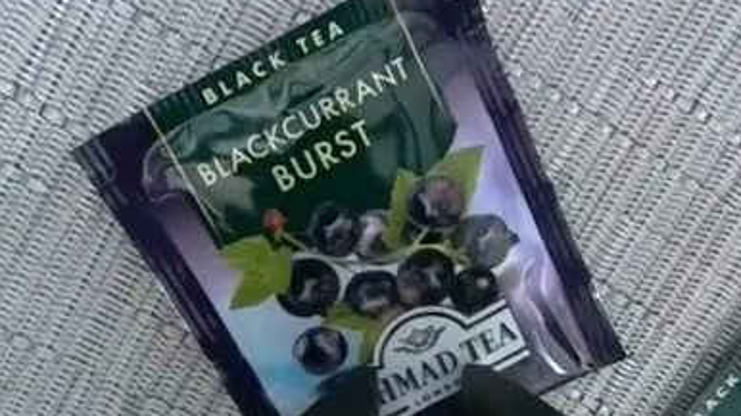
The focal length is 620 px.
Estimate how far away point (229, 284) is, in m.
0.109
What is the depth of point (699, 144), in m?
0.119
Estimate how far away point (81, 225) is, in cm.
10.6
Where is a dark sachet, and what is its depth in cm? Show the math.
Position in the image: (325, 188)
Opposite edges: (191, 325), (534, 153)
Size in pixels = √((534 - 191)² + (325 - 153)²) = 384 px
Physical size ≈ 6.9 cm
Depth = focal length × physical size / size in pixels = 620 × 6.9 / 384 = 11.1 cm
